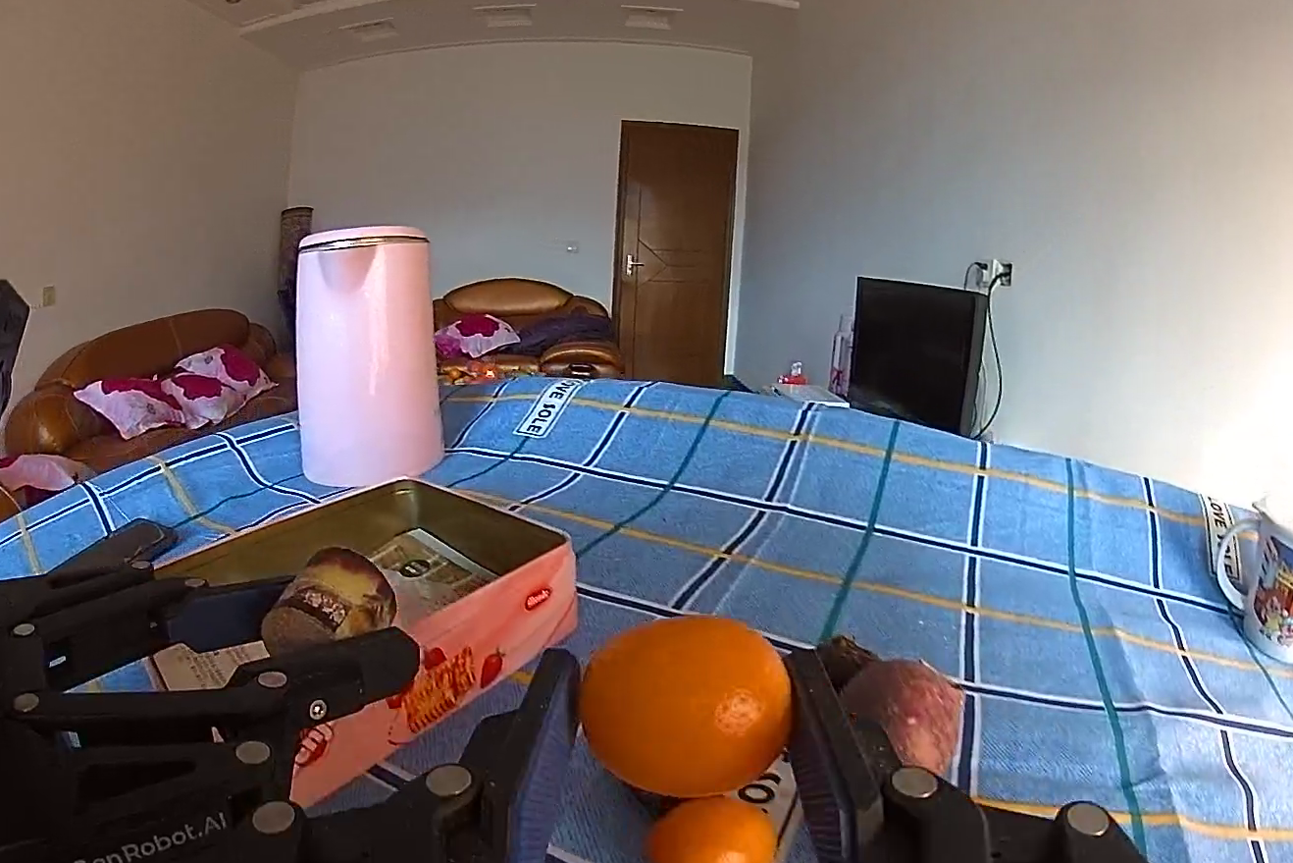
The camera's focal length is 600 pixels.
[request] If the pink kettle slid sideways at a constant speed, which way, right or left, would get it out of the photo later?
A) right B) left
[reply] A) right
[request] With +z pointing forward from the camera, does the pink kettle have the lesser z coordinate compared with the bright orange mandarin at x=687, y=703?
A) yes B) no
[reply] B) no
[request] If a grasp were aimed at the exact centre of this view, on which side of the pink kettle would the gripper close, right or left?
A) left B) right
[reply] B) right
[request] With only the camera's flash lighting them and equally reflective surfaces, which should I tell someone will look brighter, the pink kettle or the bright orange mandarin at x=687, y=703?
A) the bright orange mandarin B) the pink kettle
[reply] A) the bright orange mandarin
